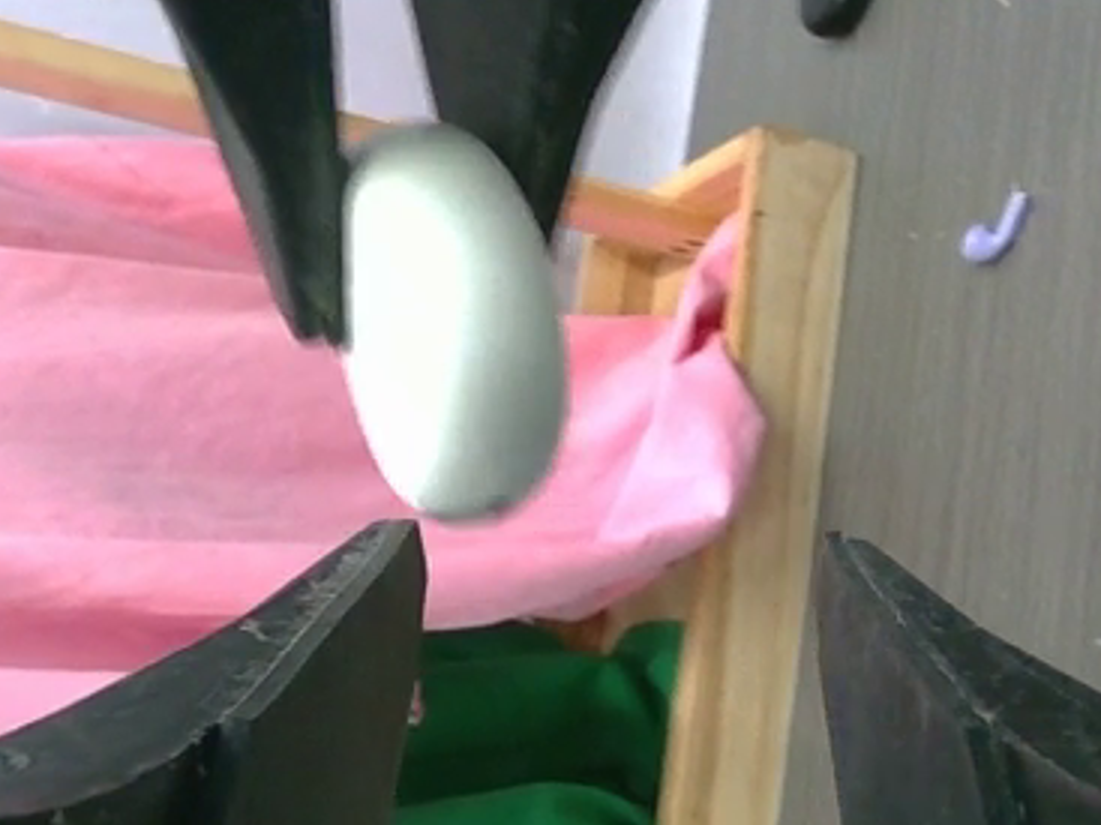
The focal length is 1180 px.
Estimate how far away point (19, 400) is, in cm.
48.7
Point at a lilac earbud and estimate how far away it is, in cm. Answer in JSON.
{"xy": [994, 238], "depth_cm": 44.8}
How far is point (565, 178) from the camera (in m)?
0.143
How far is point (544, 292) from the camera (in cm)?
12.6
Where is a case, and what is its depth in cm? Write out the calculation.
Position in the image: (448, 322)
Opposite edges: (446, 126), (462, 519)
Size in pixels = √((462 − 446)² + (519 − 126)²) = 393 px
Real size ≈ 4.4 cm
Distance from the camera = focal length × real size / size in pixels = 1180 × 4.4 / 393 = 13.2 cm
